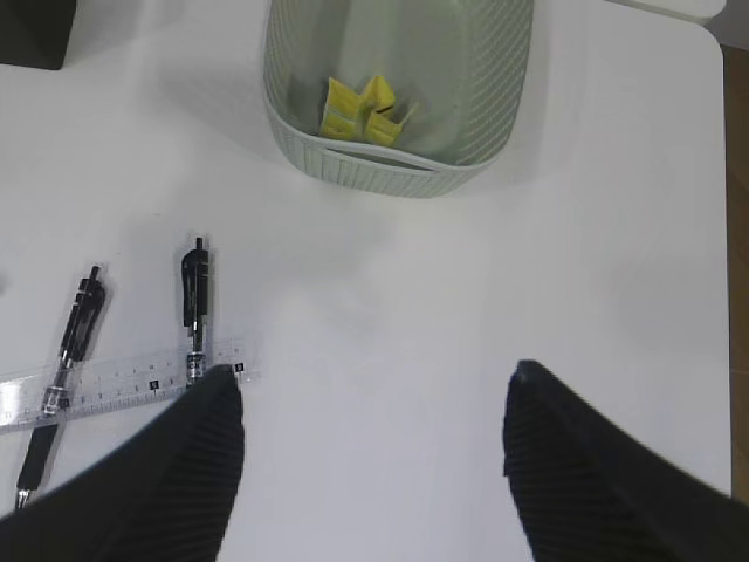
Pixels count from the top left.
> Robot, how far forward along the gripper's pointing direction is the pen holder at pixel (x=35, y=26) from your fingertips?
28.9 cm
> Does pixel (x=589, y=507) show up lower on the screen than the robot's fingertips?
yes
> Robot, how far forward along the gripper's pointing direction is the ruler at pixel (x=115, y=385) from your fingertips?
18.5 cm
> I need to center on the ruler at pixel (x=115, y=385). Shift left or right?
left
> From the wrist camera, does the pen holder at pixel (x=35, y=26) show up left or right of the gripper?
left
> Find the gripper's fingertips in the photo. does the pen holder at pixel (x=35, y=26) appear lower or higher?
higher
